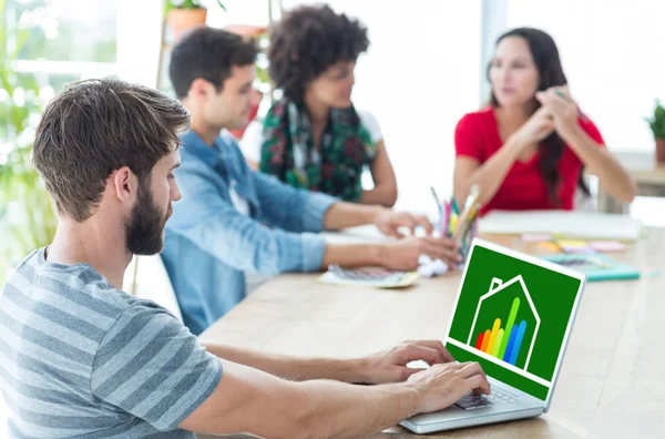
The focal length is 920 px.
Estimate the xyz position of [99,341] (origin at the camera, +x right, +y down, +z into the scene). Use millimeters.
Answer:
(-279, 146, 1099)

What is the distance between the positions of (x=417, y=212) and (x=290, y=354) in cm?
109

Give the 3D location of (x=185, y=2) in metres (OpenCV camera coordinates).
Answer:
(-0.53, -0.79, 3.35)

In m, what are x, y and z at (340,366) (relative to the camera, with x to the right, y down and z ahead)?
(0.01, 0.25, 1.54)

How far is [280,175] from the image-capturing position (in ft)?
9.95

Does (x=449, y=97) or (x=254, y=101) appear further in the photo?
(x=449, y=97)

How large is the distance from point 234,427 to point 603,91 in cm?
412

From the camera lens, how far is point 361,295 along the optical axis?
209 cm

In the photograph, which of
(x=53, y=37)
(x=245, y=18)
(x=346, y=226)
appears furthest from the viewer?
(x=245, y=18)

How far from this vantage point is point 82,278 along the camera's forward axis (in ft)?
3.85

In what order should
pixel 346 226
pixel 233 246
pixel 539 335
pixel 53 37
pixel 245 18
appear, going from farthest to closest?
1. pixel 245 18
2. pixel 53 37
3. pixel 346 226
4. pixel 233 246
5. pixel 539 335

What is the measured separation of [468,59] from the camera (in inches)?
197

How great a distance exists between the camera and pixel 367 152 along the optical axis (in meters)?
3.16

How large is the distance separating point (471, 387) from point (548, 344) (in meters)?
0.13

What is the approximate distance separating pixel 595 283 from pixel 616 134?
2921 mm

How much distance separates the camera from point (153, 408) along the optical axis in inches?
43.8

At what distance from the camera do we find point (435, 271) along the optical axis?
7.34ft

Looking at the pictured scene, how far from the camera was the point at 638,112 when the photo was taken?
482 cm

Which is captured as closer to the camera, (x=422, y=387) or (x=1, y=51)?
(x=422, y=387)

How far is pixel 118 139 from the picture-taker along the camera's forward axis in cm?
117

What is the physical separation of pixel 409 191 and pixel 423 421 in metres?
4.15

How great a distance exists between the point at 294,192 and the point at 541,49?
37.7 inches

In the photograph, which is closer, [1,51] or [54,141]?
[54,141]
